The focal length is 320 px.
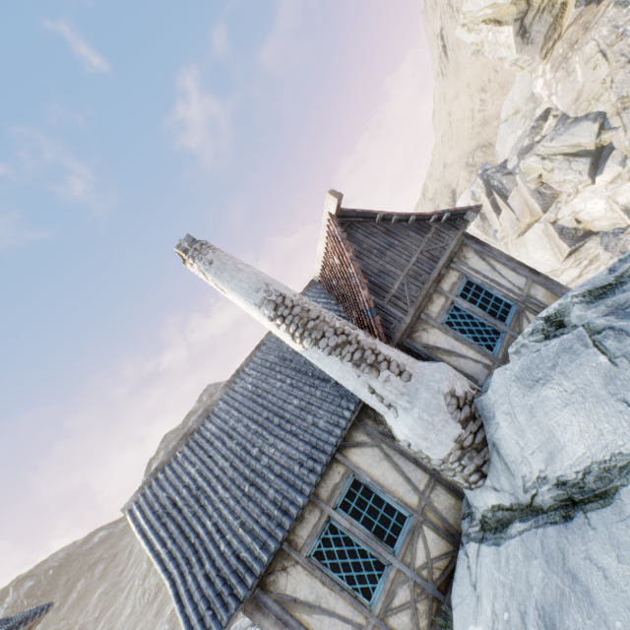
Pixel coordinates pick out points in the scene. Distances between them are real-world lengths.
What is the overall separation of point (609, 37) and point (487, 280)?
89.2 feet

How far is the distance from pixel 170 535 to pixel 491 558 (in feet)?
18.5

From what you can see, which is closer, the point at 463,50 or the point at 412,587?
the point at 412,587

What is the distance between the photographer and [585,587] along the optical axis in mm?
3258

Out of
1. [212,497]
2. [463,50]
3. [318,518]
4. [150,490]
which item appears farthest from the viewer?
[463,50]

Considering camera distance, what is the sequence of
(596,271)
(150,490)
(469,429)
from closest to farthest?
1. (469,429)
2. (150,490)
3. (596,271)

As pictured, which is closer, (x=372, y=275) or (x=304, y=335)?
(x=304, y=335)

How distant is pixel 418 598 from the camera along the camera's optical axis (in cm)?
532

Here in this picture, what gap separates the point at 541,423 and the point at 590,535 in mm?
1221

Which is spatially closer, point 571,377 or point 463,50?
point 571,377

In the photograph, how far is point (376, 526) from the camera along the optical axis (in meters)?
5.73

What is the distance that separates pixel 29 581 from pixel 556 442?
113 metres

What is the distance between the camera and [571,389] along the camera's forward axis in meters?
3.89

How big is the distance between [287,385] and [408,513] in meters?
3.53

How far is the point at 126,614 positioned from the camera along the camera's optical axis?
159 ft

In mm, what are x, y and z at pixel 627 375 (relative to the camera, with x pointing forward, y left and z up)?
(3430, -3403, -659)

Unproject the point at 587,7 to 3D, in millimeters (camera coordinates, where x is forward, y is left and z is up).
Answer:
(22094, -19090, 21576)

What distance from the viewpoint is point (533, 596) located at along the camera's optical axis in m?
3.63

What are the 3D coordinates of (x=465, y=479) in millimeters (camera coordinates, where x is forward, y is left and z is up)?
(5309, -2530, -2779)

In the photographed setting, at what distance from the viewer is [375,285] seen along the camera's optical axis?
7047 millimetres

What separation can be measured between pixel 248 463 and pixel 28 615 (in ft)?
14.0

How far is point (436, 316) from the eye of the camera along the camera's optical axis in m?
7.05

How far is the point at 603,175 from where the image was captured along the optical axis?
22078 mm
